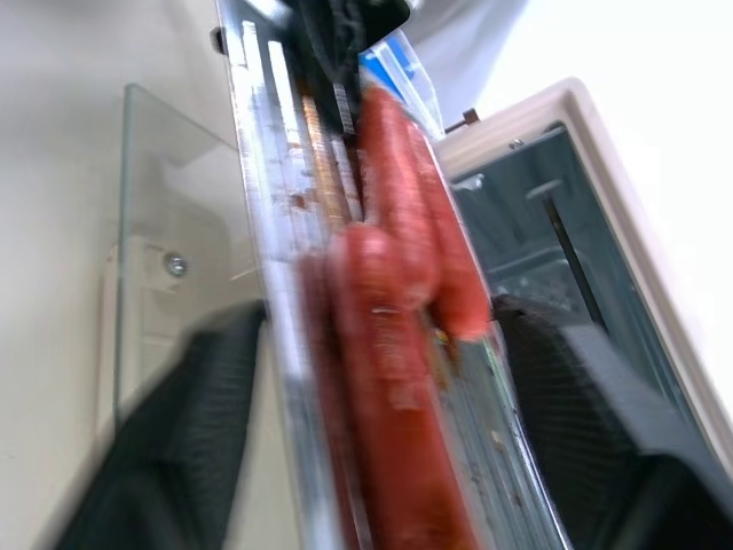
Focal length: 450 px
(1) From the camera's viewpoint, is point column 316, row 292 closer in than point column 203, row 358? (Y/N)
Solution: N
(2) From the camera's viewpoint, is the tray at column 270, row 285 closer in than point column 338, row 45? (Y/N)
Solution: Y
(3) From the camera's viewpoint, is point column 361, row 154 closer in than point column 635, row 385? (Y/N)
Solution: N
(4) From the camera's viewpoint, is point column 416, row 434 closer in than point column 146, row 36? (Y/N)
Solution: Y
(5) Please compute the straight-line distance between point column 416, row 434 and the tray at column 270, row 285.
Solution: 4.2 cm
